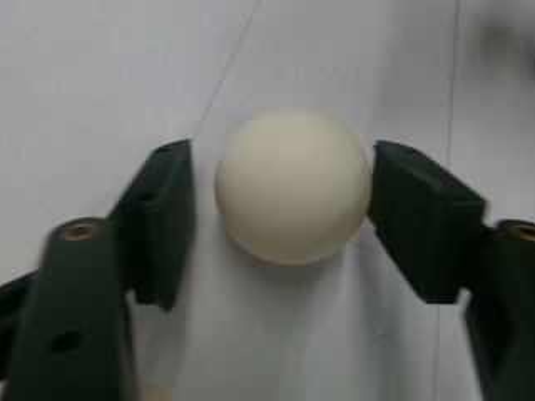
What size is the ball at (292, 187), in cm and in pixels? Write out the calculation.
Actual span ≈ 3.5 cm
Endpoints: (214, 187), (370, 187)
Apparent span = 370 - 214 = 156 px
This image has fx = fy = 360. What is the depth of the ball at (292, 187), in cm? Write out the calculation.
Distance = focal length · actual span / apparent span = 360 · 3.5 / 156 = 8.1 cm
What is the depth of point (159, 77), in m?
0.126
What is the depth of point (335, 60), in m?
0.151
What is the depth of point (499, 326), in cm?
6.4
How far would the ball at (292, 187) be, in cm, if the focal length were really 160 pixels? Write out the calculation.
Distance = focal length · actual span / apparent span = 160 · 3.5 / 156 = 3.6 cm
